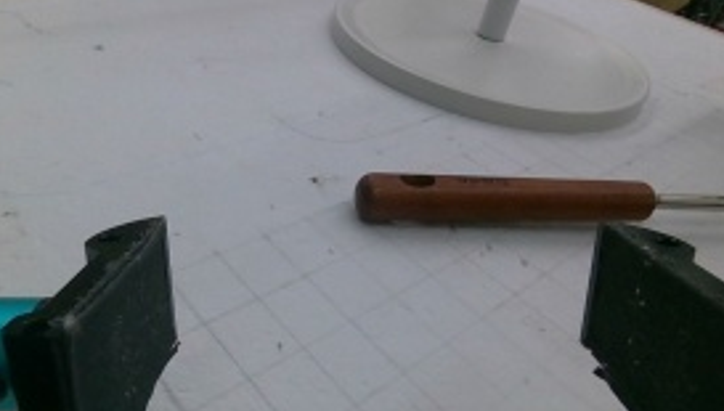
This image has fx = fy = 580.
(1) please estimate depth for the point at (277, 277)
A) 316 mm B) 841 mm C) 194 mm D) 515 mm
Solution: C)
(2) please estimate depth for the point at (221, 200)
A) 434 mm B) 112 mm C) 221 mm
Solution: C)
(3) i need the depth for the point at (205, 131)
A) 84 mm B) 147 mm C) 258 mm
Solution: C)
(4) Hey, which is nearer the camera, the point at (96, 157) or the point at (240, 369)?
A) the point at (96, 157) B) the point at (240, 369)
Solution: B)
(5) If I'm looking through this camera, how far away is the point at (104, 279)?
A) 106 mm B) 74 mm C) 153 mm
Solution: B)
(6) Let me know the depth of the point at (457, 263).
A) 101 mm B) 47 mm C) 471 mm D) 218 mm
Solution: D)
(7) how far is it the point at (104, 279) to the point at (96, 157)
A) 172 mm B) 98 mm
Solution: A)
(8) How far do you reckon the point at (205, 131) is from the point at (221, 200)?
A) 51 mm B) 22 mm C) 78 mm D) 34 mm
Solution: A)
